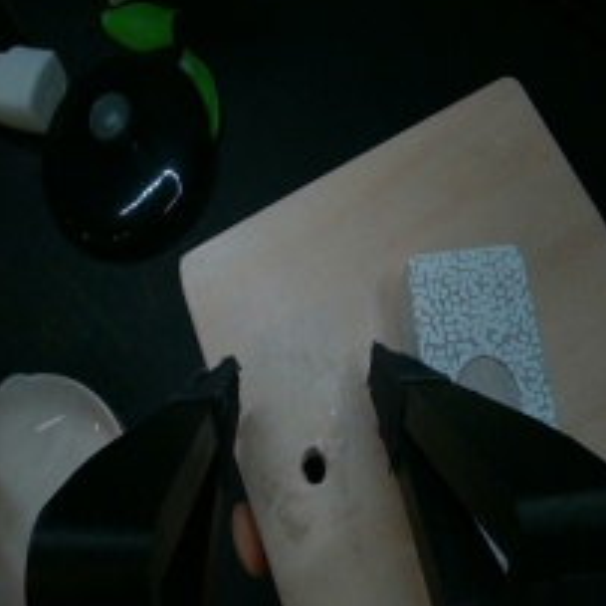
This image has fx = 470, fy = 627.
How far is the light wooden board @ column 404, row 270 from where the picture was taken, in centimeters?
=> 15.1 cm
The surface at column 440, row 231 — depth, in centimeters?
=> 17.1 cm
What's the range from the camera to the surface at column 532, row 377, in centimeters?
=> 13.5 cm
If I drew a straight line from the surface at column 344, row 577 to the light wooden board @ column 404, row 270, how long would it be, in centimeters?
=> 7.3 cm
